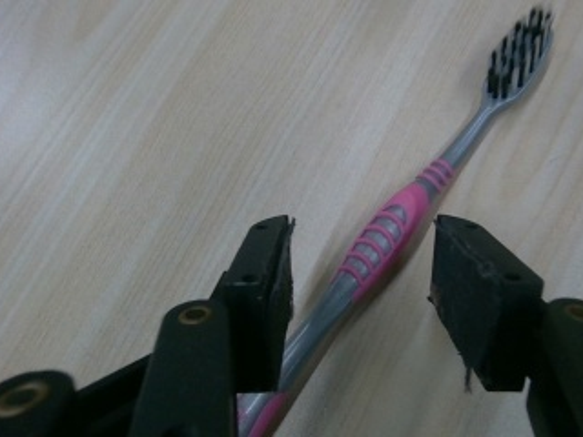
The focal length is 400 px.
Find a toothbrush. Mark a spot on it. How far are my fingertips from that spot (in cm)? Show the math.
Where the fingertips would meet: pixel (365, 244), depth ≈ 11.4 cm
Toothbrush: pixel (394, 228), depth ≈ 11.9 cm
Forward = object depth − fingertip depth = 11.9 − 11.4 = 0.5 cm
Right of the fingertips ≈ 0.9 cm
Down from the fingertips ≈ -0.5 cm
Distance = √(forward² + right² + down²) = √(0.5² + 0.9² + (-0.5)²) = 1.1 cm
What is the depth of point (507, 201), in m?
0.12
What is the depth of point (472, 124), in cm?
13.0
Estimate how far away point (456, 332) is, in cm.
8.4
